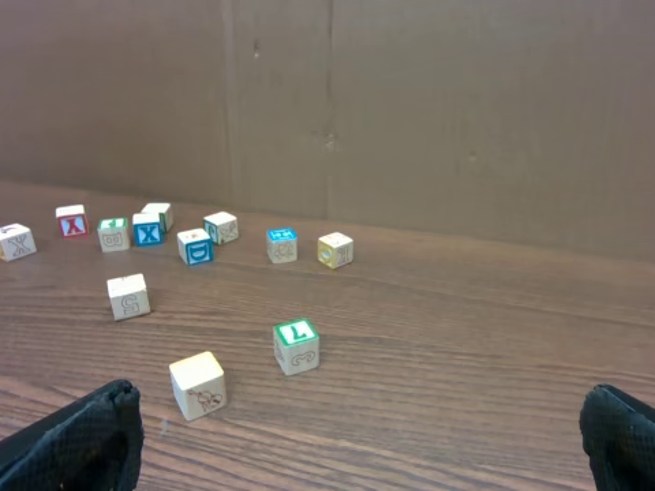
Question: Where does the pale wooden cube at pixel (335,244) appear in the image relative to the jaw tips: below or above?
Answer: Above.

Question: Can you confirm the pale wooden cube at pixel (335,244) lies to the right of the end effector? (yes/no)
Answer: no

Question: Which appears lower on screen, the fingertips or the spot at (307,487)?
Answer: The spot at (307,487).

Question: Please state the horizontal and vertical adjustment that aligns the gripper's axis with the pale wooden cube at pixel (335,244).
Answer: Left 4.4 centimeters; down 14.1 centimeters.

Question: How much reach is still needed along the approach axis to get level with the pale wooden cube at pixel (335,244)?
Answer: 39.0 centimeters.

